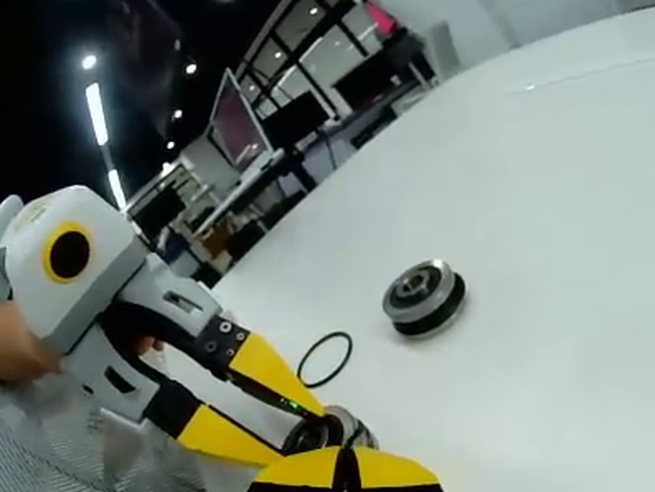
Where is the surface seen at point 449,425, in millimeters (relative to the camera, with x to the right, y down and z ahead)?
(47, 69, 117)

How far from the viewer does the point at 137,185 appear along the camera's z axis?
4.417m

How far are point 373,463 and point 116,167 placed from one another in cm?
469.4

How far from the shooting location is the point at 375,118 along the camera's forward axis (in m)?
2.146

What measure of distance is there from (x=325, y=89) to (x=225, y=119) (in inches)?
130.86

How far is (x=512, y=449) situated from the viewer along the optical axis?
0.090 m

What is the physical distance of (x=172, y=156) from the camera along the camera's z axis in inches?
183.09

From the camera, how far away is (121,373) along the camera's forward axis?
13.7 centimetres

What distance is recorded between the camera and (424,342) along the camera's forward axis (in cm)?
16.6

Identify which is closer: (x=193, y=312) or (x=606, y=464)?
(x=606, y=464)

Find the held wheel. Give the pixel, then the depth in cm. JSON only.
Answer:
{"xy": [327, 433], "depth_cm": 12.9}

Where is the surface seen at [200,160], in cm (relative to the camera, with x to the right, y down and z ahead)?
(-185.1, -125.7, 476.7)

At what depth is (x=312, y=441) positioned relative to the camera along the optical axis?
0.130 metres

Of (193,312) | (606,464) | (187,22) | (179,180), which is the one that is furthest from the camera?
(179,180)

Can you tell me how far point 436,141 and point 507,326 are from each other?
387 millimetres

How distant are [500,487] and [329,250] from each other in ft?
1.018

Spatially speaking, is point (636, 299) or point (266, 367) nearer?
point (636, 299)

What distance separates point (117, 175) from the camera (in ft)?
12.867
